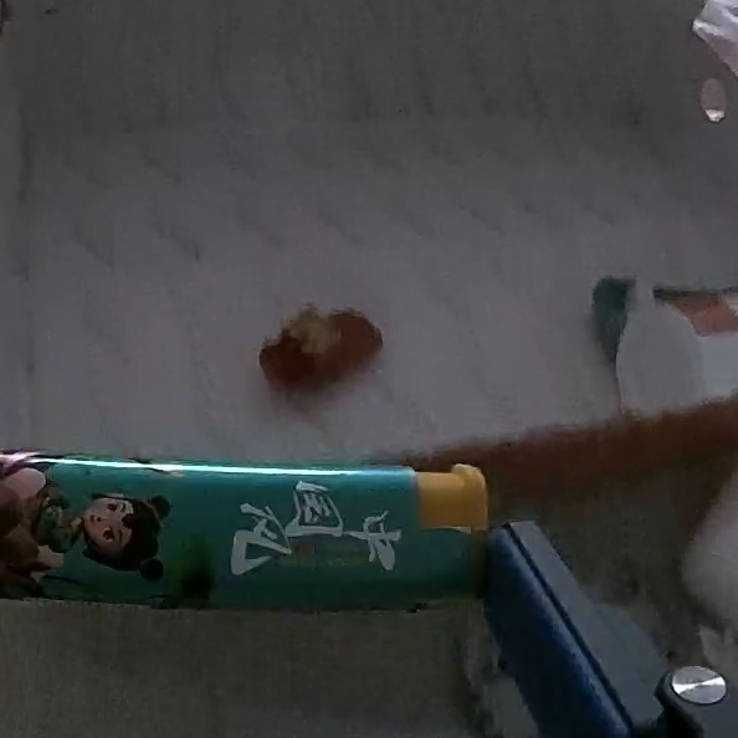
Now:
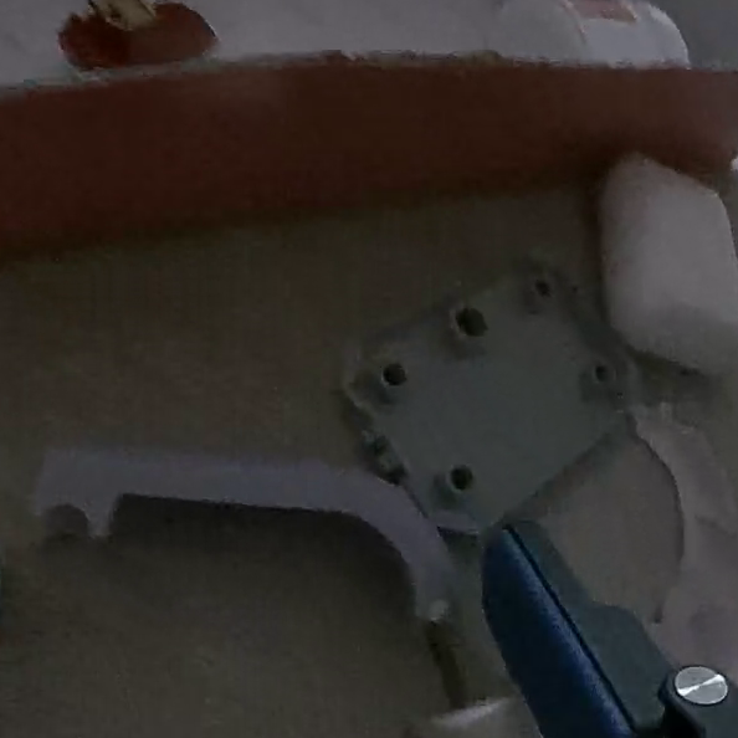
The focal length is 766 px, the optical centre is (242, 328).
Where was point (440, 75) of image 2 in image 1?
[564, 437]
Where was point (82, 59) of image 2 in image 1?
[276, 373]
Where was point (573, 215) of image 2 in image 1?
[671, 507]
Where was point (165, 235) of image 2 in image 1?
hidden
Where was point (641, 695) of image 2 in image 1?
on the gripper
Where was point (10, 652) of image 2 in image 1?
out of view
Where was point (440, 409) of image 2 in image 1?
hidden
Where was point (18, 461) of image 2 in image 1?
[200, 712]
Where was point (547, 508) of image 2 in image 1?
out of view
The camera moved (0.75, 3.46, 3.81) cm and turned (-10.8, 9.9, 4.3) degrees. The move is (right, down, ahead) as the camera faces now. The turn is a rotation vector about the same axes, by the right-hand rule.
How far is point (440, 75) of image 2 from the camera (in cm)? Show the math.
In image 1: (564, 437)
Lens distortion: too large to triangulate
Depth by eye: about 12.9 cm
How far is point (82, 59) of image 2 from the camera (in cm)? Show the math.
In image 1: (276, 373)
Lens distortion: too large to triangulate
Depth by eye: about 16.1 cm
